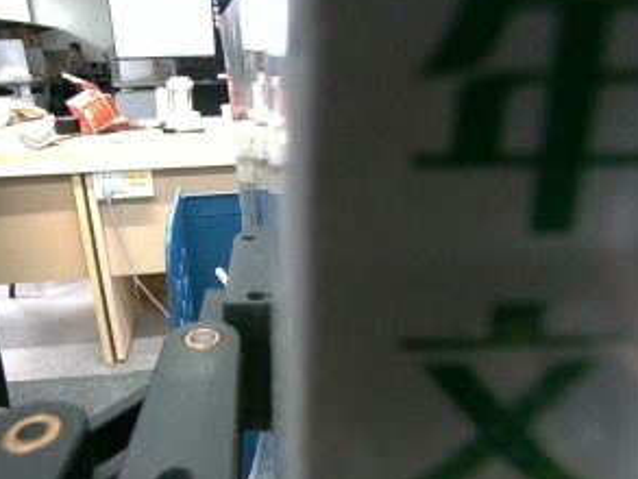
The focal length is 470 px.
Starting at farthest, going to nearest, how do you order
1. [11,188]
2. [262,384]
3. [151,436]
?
[11,188]
[262,384]
[151,436]

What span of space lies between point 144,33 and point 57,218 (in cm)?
290.9

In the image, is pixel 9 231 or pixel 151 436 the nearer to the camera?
pixel 151 436

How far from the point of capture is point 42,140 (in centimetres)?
134.6

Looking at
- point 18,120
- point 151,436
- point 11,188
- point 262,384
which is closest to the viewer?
point 151,436

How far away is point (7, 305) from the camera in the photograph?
189.3 centimetres

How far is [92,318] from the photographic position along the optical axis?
183.2 centimetres

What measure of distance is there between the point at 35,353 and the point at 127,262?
0.54 meters

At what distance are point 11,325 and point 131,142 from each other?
3.169 ft

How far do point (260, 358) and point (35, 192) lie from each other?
145.9 cm

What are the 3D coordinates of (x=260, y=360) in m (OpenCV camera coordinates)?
(-0.011, 0.023, 0.090)

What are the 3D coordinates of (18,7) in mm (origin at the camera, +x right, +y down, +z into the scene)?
(-3007, -2326, 4404)

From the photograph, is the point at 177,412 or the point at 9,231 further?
the point at 9,231

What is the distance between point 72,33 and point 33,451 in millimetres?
5493

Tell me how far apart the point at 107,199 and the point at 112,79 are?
3701mm

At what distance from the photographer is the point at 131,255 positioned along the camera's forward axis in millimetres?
1450

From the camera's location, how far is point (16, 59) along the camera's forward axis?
4162 millimetres

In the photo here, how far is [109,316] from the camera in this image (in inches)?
59.53

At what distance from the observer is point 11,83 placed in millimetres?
4198

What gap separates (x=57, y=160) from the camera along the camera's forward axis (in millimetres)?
1269

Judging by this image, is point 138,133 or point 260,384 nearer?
point 260,384

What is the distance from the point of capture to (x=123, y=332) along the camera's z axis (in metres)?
1.59

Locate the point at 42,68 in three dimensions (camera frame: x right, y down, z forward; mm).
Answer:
(-2832, -1753, 4548)
